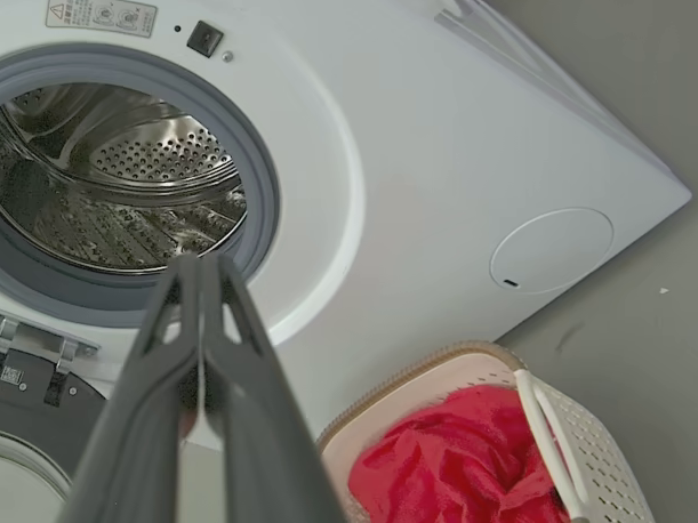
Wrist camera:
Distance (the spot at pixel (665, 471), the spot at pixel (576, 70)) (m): 0.495
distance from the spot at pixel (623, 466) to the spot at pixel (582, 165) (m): 0.254
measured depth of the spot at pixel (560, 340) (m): 0.678
